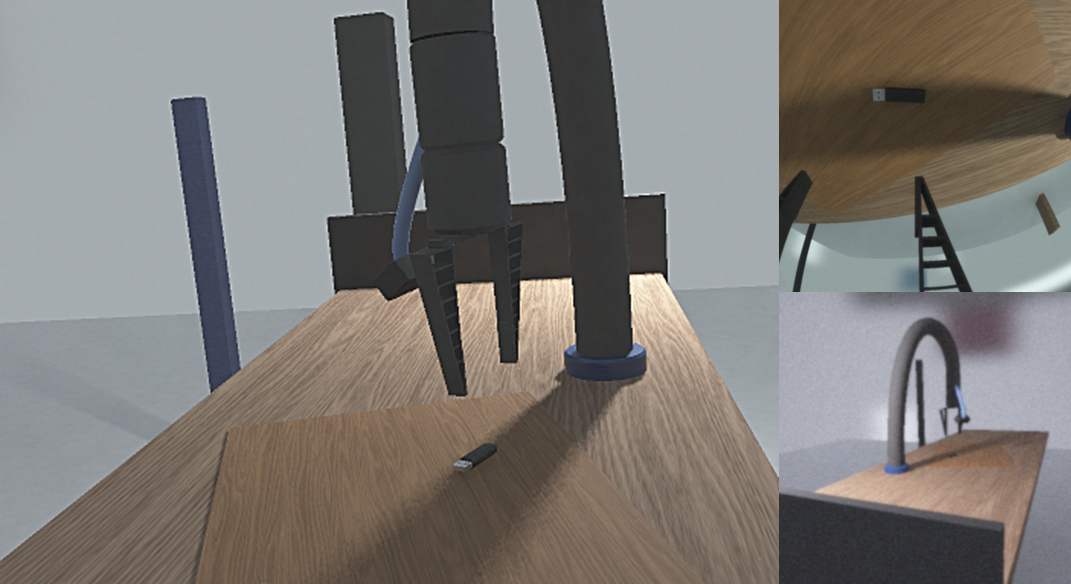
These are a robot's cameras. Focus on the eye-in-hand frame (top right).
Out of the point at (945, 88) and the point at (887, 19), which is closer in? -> point at (887, 19)
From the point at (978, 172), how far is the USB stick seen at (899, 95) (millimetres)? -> 166
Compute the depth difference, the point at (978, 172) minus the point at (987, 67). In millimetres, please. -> 97
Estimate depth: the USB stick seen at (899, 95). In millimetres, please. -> 138
